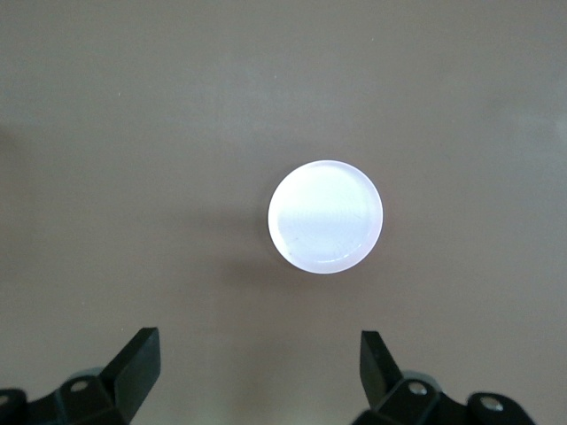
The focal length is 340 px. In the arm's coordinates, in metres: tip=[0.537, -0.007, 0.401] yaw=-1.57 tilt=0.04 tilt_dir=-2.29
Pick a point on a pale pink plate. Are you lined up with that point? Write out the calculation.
Pale pink plate: pixel (325, 217)
Spot straight below the gripper: (268, 216)
Gap right in the image ≈ 0.095 m
Gap up in the image ≈ -0.006 m
Image right, in the arm's axes = (cos(yaw), sin(yaw)) = (cos(-1.57), sin(-1.57)) = (0.001, -1.000)
Image up, in the arm's axes = (-sin(yaw), cos(yaw)) = (1.000, 0.001)
Move = gap right · image right + gap up · image up = 0.095 · (0.001, -1.000) + (-0.006) · (1.000, 0.001) = (-0.006, -0.095) m
Goal = tip + move = (0.537, -0.007) + (-0.006, -0.095) = (0.531, -0.102) m
Length of the move = √((-0.006)² + (-0.095)²) = 0.095 m
Lined up (within 0.02 m)? 0.095 ≥ 0.02, so no
